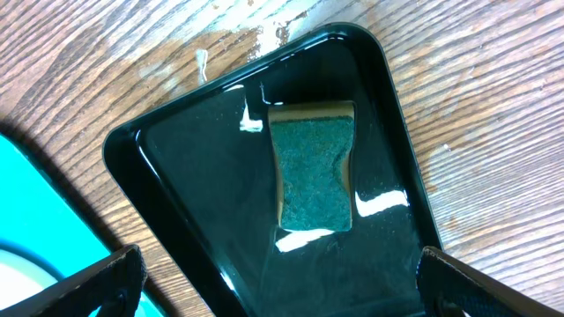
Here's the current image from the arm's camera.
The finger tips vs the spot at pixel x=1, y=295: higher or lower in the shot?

higher

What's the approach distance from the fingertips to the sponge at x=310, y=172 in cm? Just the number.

10.0

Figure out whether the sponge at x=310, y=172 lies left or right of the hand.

right

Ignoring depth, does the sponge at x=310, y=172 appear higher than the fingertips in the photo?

yes

